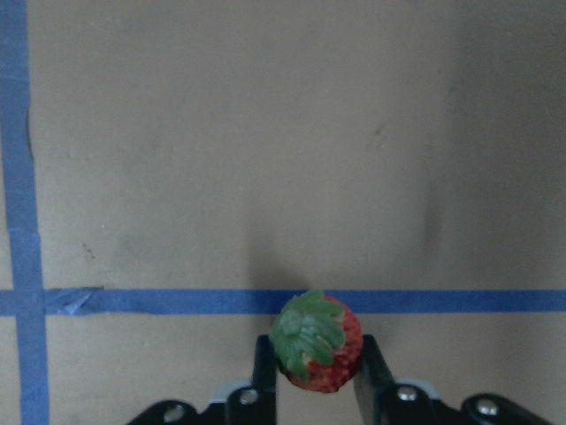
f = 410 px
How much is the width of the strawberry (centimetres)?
~3.1 cm
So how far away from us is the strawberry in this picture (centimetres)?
~13.3 cm
